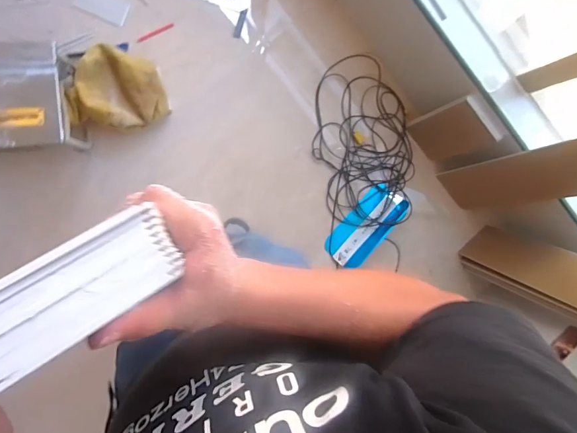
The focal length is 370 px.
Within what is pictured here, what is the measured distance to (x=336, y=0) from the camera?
150.2 cm

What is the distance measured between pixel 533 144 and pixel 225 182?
3.707 ft

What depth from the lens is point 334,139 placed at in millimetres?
1535

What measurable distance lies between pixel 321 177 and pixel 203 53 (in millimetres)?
699

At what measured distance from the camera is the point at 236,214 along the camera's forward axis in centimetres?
154.1

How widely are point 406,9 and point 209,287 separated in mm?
1368

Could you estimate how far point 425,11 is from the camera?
1219 mm

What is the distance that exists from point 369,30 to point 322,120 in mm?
413

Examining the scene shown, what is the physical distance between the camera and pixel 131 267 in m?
0.179

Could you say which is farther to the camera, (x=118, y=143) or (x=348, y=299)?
(x=118, y=143)

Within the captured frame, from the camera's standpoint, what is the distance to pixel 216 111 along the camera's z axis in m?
1.525

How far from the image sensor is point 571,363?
125.4 cm

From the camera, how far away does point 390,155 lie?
1.555 meters

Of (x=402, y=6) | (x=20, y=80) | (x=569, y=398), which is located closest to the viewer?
(x=569, y=398)

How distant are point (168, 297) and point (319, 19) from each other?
5.585 feet

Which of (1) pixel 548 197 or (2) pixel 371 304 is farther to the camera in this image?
(1) pixel 548 197

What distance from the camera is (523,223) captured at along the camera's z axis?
56.78 inches

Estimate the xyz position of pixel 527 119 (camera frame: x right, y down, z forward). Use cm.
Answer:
(79.4, -32.5, 122.1)

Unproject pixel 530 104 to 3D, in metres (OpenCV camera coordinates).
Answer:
(0.800, -0.375, 1.208)

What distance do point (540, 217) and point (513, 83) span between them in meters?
0.512

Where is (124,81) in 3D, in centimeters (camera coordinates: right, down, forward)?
(-55.7, -46.0, 122.5)

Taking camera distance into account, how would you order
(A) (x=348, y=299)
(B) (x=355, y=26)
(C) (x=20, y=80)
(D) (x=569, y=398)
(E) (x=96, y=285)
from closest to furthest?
1. (E) (x=96, y=285)
2. (D) (x=569, y=398)
3. (A) (x=348, y=299)
4. (C) (x=20, y=80)
5. (B) (x=355, y=26)

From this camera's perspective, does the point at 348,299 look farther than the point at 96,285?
Yes
